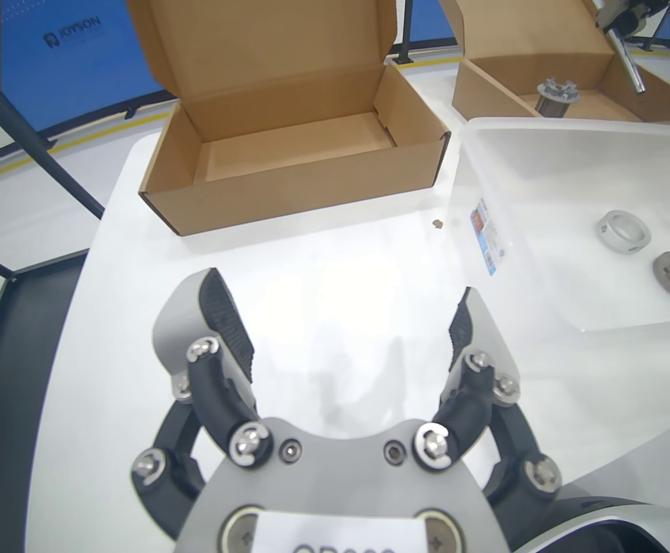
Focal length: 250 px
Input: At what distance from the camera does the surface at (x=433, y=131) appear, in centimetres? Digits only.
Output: 26.8
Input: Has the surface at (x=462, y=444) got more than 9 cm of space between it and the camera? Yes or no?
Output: no
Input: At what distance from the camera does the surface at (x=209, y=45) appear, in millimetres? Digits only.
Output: 303
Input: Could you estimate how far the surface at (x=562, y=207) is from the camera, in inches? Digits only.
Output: 10.8
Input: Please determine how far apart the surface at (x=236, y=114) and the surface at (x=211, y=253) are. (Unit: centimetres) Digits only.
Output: 23.2
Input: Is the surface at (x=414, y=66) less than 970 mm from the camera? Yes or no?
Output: no
